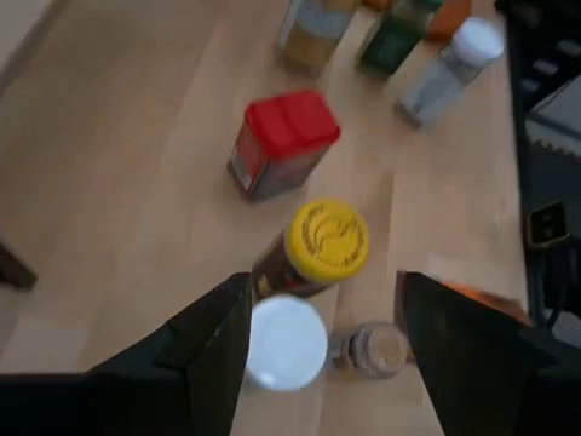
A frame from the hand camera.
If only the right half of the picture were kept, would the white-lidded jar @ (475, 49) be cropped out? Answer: no
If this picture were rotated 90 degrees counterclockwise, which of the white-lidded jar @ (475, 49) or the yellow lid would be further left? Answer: the white-lidded jar
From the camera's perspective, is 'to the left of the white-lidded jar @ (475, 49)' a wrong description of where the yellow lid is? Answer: no
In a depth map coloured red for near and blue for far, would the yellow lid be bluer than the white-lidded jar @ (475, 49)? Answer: no
